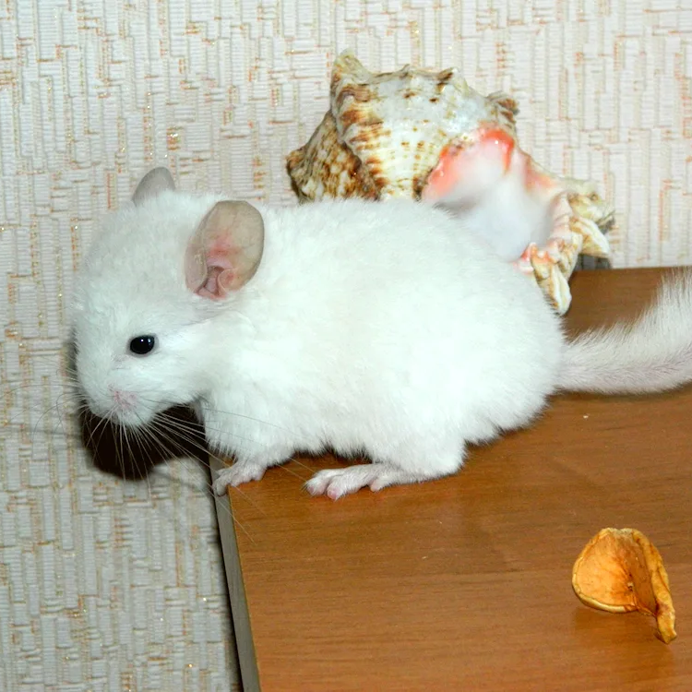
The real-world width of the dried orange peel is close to 2.8 centimeters.
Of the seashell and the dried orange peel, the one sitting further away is the seashell.
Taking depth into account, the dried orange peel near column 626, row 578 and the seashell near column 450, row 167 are 16.4 centimeters apart.
